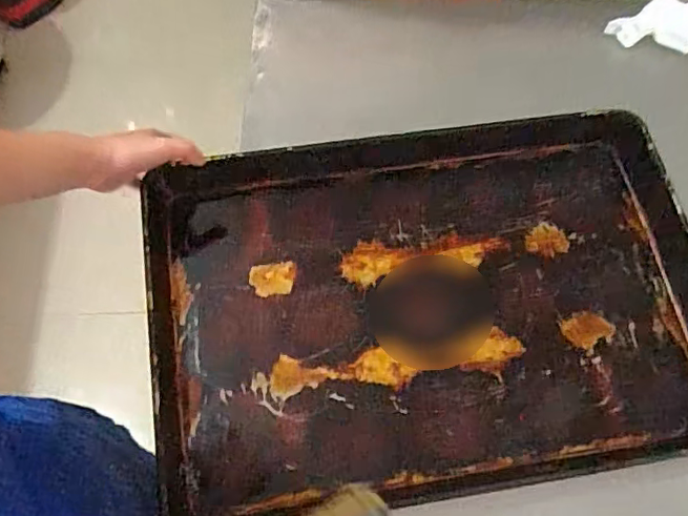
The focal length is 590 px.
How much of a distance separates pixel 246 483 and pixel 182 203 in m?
0.33

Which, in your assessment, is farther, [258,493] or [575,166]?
[575,166]

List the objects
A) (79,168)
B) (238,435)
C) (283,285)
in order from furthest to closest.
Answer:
(283,285), (238,435), (79,168)

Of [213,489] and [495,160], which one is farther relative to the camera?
[495,160]

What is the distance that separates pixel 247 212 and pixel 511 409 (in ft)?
1.23

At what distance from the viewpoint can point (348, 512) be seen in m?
0.44

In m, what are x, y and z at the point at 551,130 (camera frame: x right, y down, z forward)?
(0.254, -0.154, 0.733)

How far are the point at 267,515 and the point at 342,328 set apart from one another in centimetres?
21.1

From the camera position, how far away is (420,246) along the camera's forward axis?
69.1 centimetres

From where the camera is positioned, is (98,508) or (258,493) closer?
(98,508)

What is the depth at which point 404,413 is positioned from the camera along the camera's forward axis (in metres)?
0.62

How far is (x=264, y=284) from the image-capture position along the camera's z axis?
2.181 feet

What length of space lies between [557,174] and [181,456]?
54.6cm

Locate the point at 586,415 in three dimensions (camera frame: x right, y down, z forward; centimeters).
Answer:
(25.7, 16.8, 62.5)

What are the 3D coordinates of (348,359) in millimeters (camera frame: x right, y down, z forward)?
(4, 112, 633)

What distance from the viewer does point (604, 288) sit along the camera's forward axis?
26.82 inches

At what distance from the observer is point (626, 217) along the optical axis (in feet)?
2.37

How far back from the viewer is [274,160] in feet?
2.27

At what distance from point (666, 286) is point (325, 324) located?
40.2cm

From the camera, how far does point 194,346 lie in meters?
0.63

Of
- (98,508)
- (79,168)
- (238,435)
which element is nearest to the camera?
(98,508)

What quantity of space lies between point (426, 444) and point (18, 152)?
18.77 inches

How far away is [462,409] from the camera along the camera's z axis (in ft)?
2.04
